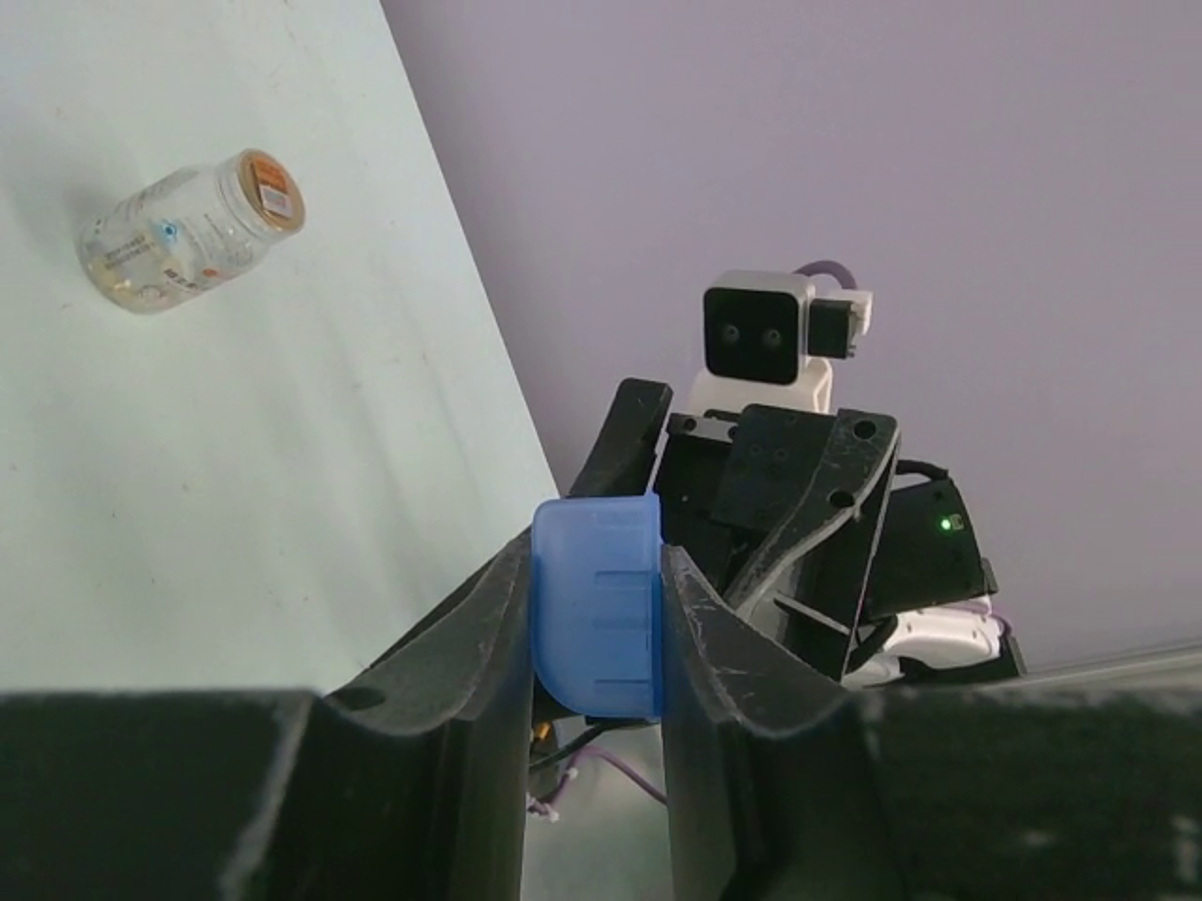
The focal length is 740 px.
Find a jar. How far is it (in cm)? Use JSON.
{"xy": [201, 226], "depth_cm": 31.9}
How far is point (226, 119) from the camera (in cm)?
45.5
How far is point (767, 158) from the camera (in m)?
0.714
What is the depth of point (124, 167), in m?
0.372
